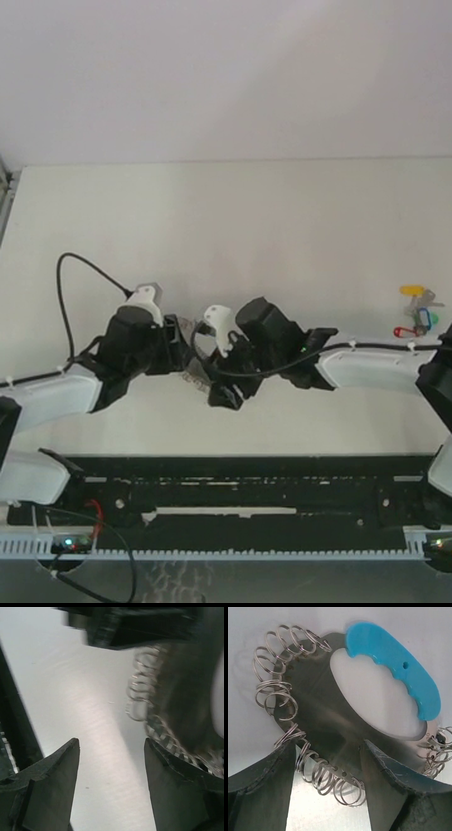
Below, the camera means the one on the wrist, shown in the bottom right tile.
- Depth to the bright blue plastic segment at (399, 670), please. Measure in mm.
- 184 millimetres
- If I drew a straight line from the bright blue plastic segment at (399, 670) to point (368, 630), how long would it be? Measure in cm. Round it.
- 4 centimetres
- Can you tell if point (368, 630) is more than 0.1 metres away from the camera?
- yes
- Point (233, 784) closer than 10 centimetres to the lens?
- yes
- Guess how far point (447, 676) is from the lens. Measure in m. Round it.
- 0.22 metres
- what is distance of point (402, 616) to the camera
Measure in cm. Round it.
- 19 centimetres
